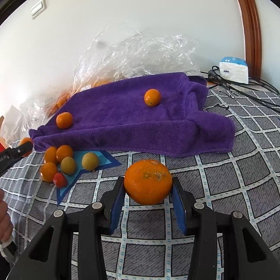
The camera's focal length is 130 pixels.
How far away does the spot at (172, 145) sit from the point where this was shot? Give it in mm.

154 mm

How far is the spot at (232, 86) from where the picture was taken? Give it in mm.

264 mm

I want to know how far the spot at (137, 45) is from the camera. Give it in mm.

356 mm

